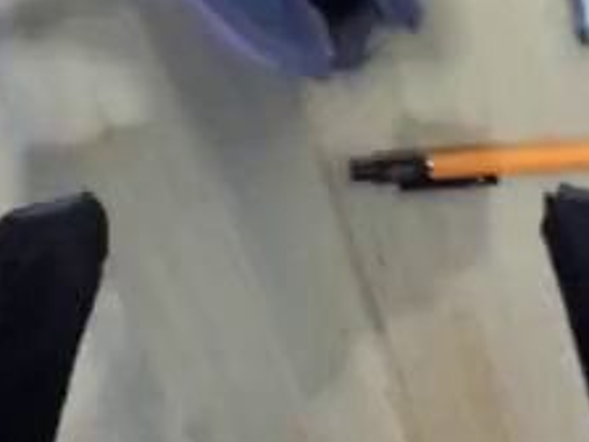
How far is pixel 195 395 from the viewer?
16.52 inches

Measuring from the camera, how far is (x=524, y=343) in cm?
43.6

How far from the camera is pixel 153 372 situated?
1.357 feet

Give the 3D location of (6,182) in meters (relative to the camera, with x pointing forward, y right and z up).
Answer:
(0.383, -0.114, 0.015)

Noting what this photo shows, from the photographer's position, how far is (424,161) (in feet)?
1.307

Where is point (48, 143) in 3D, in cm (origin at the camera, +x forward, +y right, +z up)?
(38.2, -9.7, 3.1)

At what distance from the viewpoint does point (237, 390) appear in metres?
0.422

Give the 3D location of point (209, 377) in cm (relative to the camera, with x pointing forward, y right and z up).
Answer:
(41.8, -3.6, -6.7)

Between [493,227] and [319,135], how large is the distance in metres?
0.088

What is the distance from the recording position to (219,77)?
0.384m

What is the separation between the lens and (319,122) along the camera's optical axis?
0.395m

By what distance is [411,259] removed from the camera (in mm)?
417

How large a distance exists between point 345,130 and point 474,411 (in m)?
0.145

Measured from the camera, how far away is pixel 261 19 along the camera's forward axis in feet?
1.069

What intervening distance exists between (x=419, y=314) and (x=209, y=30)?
6.04 inches

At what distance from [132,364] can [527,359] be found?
175 mm

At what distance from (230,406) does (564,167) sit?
17.7cm
